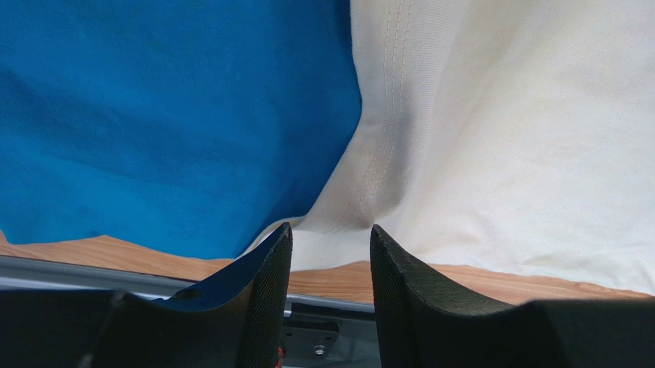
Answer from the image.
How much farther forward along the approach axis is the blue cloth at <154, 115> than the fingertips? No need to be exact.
approx. 4 cm

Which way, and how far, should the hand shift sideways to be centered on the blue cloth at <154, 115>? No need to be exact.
8 cm left

